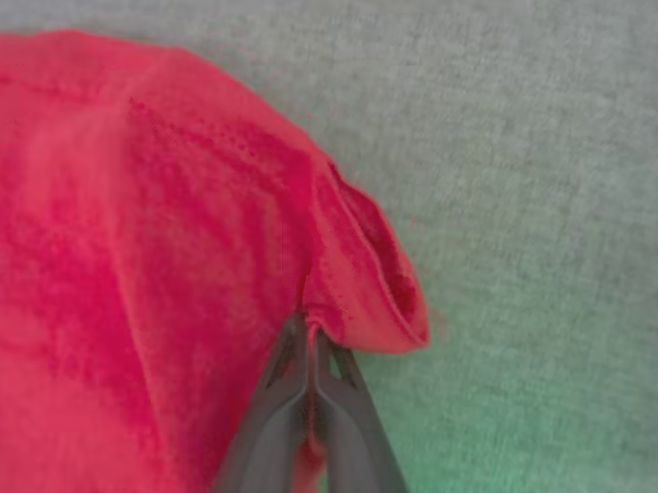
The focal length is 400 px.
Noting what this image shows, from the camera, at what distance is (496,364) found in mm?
88

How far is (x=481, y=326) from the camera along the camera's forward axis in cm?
8.9

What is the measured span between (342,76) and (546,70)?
0.04m

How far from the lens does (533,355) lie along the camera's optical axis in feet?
0.29

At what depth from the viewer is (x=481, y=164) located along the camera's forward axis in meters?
0.09

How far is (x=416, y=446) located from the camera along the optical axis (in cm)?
8.8

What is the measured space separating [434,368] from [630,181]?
0.189ft

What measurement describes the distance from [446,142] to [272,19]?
0.05m

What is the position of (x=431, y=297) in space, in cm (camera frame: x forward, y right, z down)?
(9.1, 2.3, 1.2)

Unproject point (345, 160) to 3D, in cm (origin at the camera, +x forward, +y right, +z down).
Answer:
(9.6, 0.4, -2.0)

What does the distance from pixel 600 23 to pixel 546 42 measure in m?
0.01

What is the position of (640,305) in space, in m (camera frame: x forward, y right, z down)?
(0.086, 0.066, 0.013)

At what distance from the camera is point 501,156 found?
0.302 ft

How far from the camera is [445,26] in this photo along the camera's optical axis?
0.10 metres

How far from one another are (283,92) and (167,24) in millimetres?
37

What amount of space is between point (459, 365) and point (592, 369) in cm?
2.8

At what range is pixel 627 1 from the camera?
0.310 feet

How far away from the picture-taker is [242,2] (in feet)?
0.34
